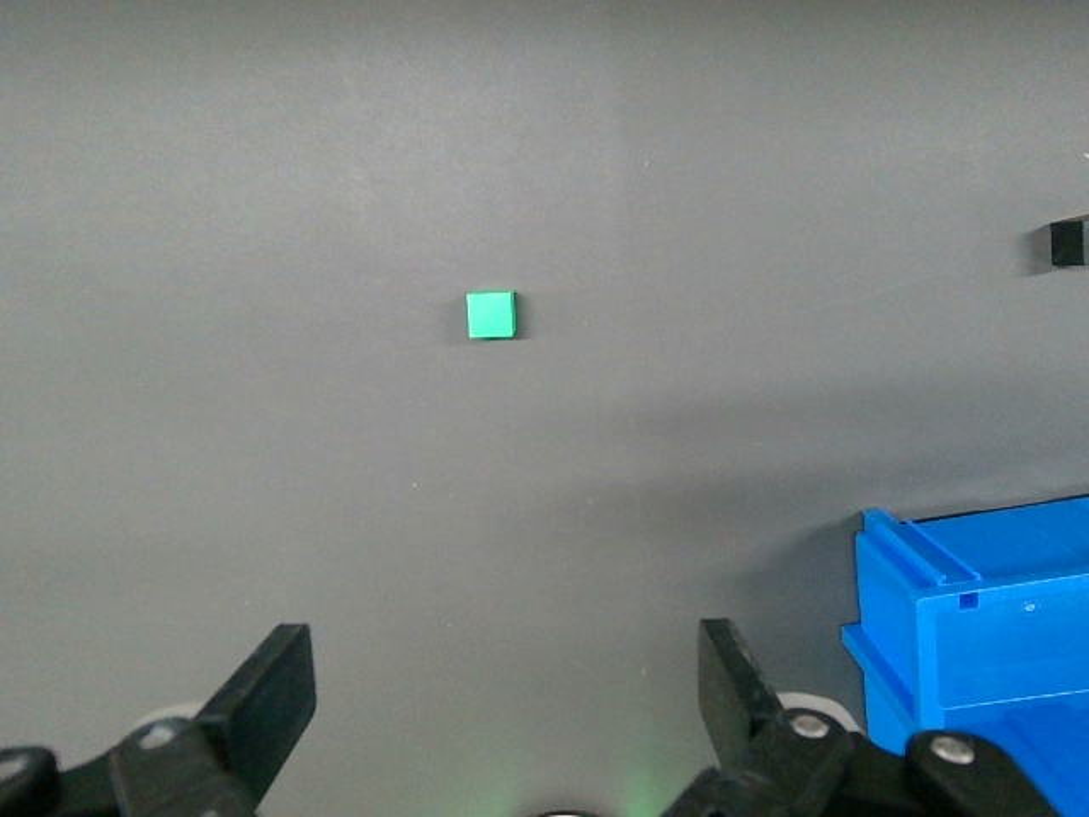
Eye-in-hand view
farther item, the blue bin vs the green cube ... blue bin
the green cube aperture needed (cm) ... 3.7
